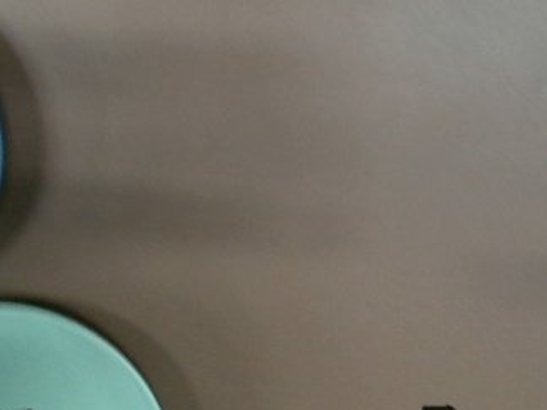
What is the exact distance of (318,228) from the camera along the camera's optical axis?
390 mm

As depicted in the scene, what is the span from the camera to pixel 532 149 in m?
0.370

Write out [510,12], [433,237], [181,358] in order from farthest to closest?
1. [181,358]
2. [433,237]
3. [510,12]

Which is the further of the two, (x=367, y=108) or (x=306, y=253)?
(x=306, y=253)

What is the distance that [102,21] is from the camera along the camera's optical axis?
1.204ft

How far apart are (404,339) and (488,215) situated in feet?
0.302

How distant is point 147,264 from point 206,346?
6.4cm

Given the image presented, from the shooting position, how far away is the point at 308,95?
370 mm

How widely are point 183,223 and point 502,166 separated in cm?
18.9

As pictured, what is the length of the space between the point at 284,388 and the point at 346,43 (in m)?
0.217

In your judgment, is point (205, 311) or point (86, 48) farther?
point (205, 311)

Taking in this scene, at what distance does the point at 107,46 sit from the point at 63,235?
0.118 m

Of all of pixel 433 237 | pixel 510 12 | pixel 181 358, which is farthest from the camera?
pixel 181 358

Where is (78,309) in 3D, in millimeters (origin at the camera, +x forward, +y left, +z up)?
(413, 122, -65)

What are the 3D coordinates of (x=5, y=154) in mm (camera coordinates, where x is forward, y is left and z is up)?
(390, 161, 31)

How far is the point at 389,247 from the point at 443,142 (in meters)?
0.069

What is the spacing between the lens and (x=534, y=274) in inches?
15.28

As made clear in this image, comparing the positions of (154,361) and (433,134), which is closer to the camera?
(433,134)

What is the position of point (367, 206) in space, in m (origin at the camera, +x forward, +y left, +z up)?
(0.384, -0.055, -0.001)

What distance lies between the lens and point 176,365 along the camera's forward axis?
418 millimetres

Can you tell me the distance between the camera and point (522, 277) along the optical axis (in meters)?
0.389

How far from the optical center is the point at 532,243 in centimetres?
38.4

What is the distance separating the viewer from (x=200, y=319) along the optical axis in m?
0.409
